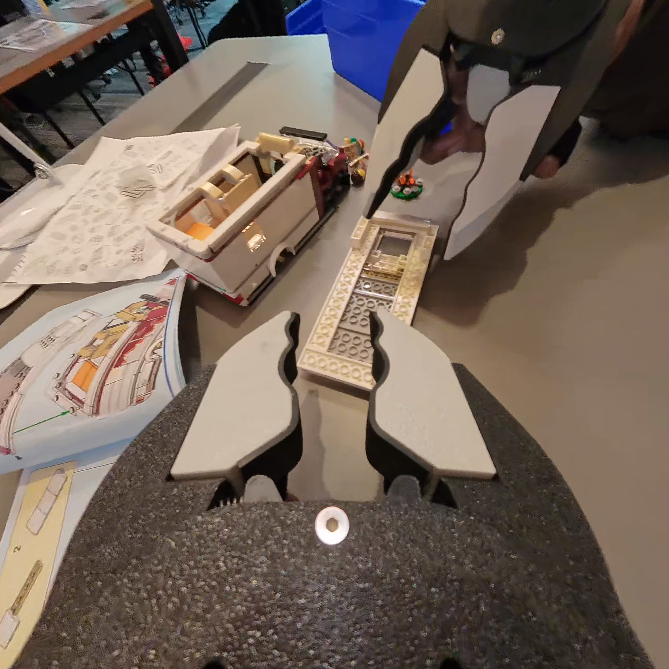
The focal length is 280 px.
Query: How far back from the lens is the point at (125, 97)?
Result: Its depth is about 111.2 inches.
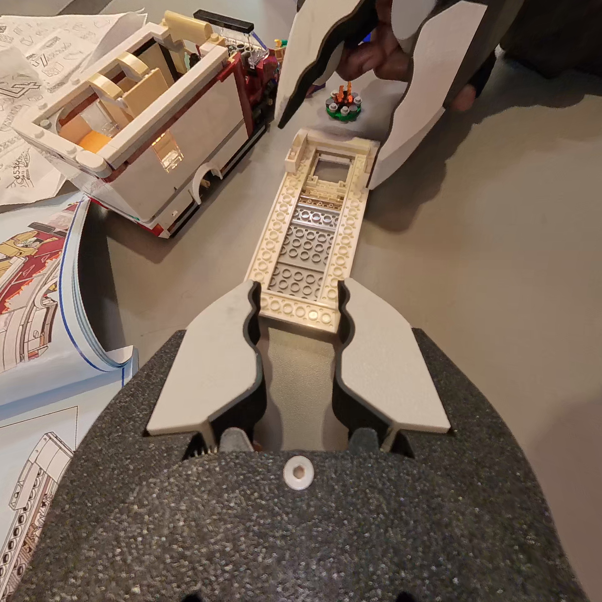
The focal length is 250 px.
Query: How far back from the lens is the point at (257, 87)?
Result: Its depth is about 8.1 inches.
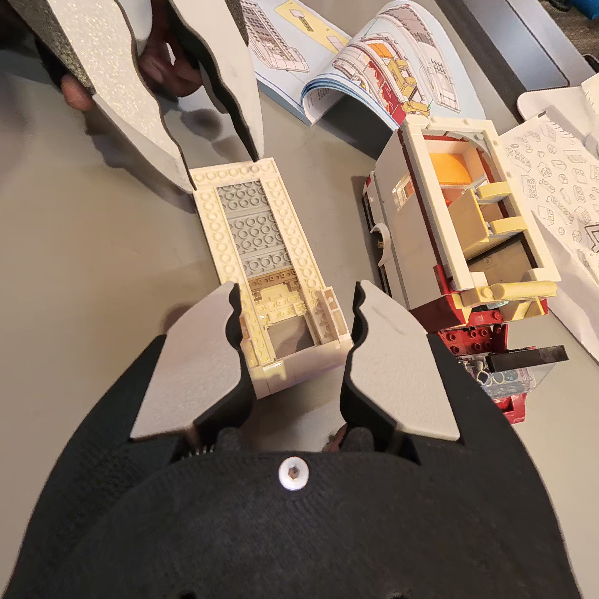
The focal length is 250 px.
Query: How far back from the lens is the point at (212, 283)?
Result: Its depth is about 6.8 inches.
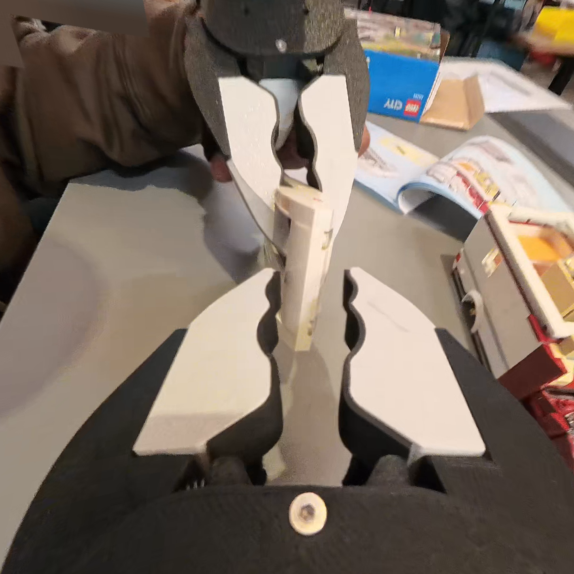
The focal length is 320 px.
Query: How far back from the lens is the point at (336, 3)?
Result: Its depth is about 6.6 inches.
